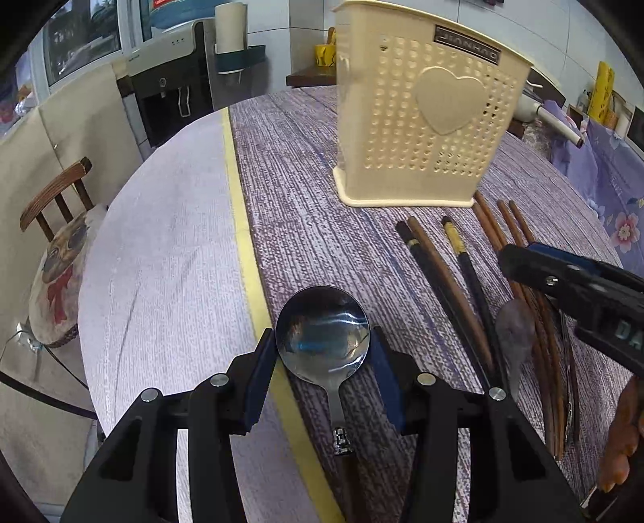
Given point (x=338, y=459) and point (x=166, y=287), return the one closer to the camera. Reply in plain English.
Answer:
When point (x=338, y=459) and point (x=166, y=287) are compared by distance to the camera, the closer is point (x=338, y=459).
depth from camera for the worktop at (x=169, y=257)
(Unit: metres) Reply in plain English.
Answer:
The camera depth at the worktop at (x=169, y=257) is 0.158 m.
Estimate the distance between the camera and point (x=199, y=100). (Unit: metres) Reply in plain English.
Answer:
The distance from the camera to point (x=199, y=100) is 0.517 m.
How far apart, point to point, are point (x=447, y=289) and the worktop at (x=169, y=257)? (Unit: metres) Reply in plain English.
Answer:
In the real scene, point (x=447, y=289) and the worktop at (x=169, y=257) are separated by 0.196 m, point to point.
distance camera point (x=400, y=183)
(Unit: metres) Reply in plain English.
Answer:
From where the picture was taken, point (x=400, y=183) is about 0.176 m away.
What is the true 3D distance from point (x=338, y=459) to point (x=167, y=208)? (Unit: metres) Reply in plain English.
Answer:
Point (x=338, y=459) and point (x=167, y=208) are 0.232 m apart.
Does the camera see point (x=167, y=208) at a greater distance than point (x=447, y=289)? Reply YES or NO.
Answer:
YES.
